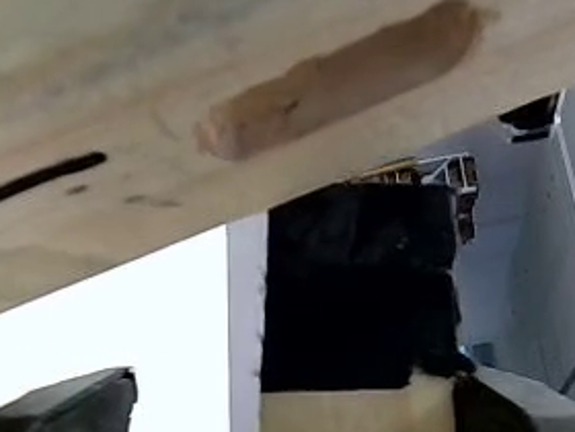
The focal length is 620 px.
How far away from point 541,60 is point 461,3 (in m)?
0.016

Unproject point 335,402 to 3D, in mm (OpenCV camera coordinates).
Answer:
(7, 27, 87)

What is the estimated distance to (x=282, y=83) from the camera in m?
0.068

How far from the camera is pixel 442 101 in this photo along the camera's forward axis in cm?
7.8

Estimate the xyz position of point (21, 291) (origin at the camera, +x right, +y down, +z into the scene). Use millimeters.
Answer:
(-40, 11, 93)

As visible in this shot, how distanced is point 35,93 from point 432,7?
0.127ft

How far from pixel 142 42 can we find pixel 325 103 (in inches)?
0.84

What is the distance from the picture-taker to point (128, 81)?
0.207ft

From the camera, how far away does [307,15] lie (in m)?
0.063

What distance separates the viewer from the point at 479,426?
3.17 inches

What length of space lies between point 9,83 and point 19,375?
8.65 inches

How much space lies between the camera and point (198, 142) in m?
0.073

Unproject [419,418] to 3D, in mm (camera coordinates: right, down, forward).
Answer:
(19, 29, 86)

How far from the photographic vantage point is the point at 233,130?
0.238ft

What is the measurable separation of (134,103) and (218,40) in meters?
0.011

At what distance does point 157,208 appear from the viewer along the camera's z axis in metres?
0.083

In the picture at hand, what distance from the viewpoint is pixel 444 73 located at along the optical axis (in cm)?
7.4
